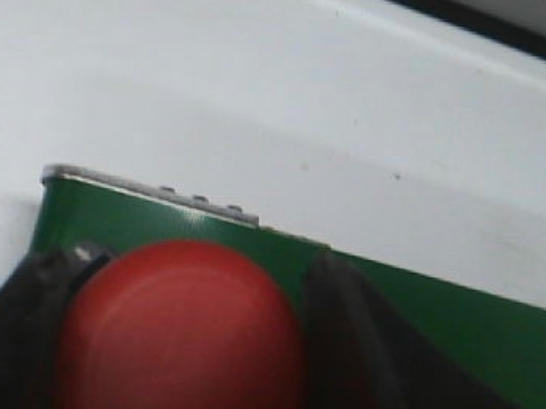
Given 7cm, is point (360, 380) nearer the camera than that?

no

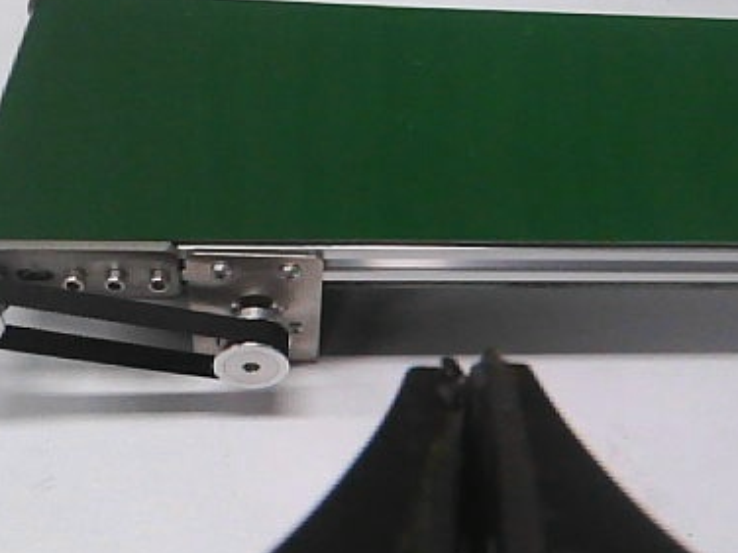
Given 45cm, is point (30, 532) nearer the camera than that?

yes

